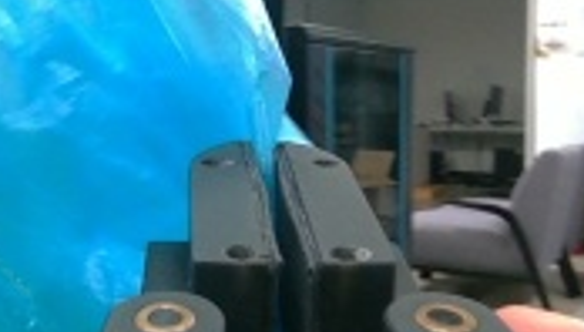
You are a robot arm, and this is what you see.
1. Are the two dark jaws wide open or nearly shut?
Nearly shut
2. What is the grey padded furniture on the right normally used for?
Sitting on
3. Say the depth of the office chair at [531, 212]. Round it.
3.5 m
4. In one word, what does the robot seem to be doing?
Grasping
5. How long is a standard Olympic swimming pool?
A standard Olympic swimming pool is 50 metres long.
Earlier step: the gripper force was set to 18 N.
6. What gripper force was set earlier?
18 N
